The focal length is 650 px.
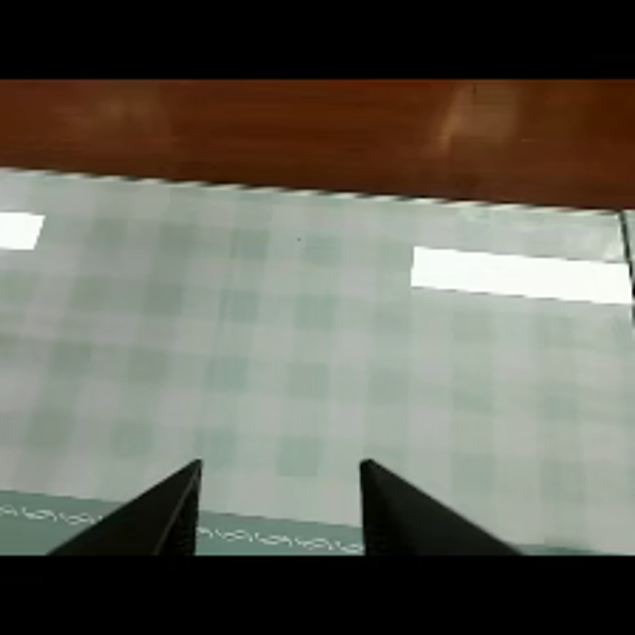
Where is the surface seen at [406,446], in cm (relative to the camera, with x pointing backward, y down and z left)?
(-60.8, 8.8, -12.3)

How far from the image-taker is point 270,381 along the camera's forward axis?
0.643 metres

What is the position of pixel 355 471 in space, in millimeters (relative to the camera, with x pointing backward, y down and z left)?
(-598, 110, -74)

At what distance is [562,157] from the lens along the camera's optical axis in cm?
66.9

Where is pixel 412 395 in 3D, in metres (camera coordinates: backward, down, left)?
(-0.631, 0.041, -0.133)

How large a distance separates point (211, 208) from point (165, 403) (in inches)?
9.43

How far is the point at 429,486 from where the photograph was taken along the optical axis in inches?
23.23

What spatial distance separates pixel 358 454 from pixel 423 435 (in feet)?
0.214

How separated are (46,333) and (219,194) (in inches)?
9.75

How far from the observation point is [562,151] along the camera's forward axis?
2.176ft

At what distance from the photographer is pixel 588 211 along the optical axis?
0.724 meters

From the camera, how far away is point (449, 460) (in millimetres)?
601

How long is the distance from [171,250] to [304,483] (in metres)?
0.296

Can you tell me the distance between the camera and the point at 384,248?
0.707m

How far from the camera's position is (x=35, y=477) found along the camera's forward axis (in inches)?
23.73

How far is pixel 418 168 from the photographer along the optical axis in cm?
70.3

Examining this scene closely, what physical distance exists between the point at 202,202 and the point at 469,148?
0.965 feet

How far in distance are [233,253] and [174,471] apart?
9.77 inches
